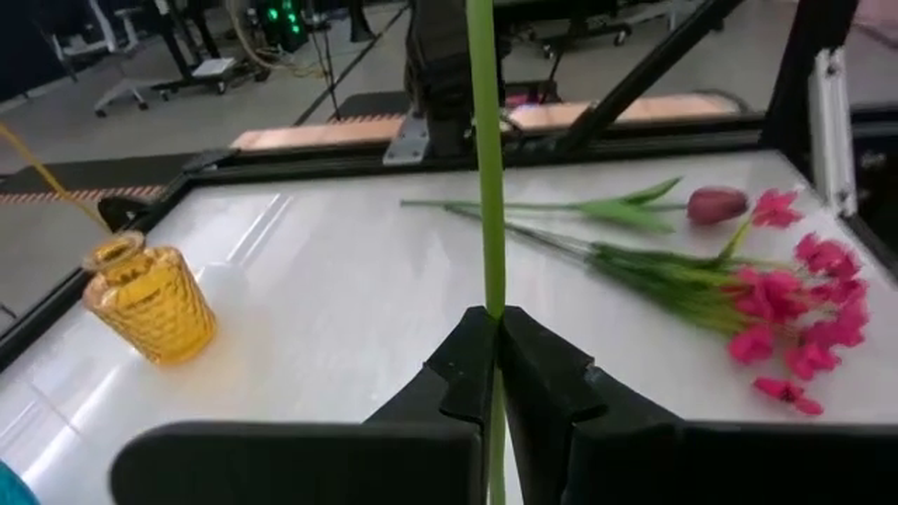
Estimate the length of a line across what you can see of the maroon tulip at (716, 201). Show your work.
Physical span ~ 3.1 cm
Endpoints: (716, 187), (716, 222)
Apparent span = 222 - 187 = 35 px
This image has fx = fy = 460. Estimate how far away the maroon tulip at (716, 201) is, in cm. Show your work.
Distance from the camera = focal length * physical span / apparent span = 460 * 3.1 / 35 = 40.7 cm
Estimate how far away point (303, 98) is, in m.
3.386
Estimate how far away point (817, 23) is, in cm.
42.1
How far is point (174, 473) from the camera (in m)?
0.036
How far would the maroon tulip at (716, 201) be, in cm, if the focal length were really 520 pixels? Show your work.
Distance from the camera = focal length * physical span / apparent span = 520 * 3.1 / 35 = 46.1 cm
